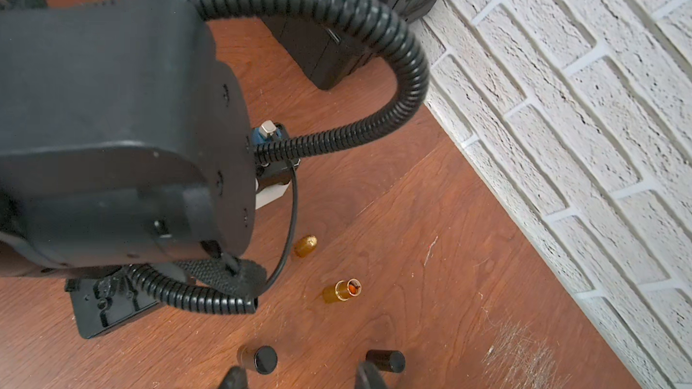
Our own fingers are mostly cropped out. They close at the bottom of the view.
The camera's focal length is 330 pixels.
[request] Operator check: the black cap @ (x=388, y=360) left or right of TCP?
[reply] right
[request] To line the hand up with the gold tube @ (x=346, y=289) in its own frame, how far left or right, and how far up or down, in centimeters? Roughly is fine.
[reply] 4 to the right, then 14 down
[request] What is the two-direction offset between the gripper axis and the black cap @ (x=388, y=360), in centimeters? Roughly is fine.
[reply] 8 to the right, then 20 down
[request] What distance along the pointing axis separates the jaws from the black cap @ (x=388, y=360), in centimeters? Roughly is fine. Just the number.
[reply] 17
